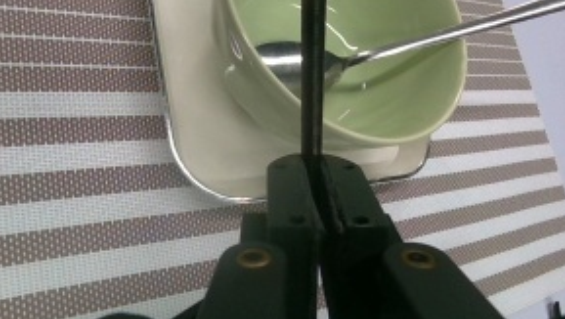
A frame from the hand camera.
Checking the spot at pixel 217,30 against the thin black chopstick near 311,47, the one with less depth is the thin black chopstick near 311,47.
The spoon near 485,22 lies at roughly 20.1 centimetres from the camera.
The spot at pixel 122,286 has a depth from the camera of 16.6 centimetres.
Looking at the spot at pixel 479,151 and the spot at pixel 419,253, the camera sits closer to the spot at pixel 419,253.
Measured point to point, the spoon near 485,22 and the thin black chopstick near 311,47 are 14.2 centimetres apart.
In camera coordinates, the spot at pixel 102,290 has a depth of 16.2 centimetres.
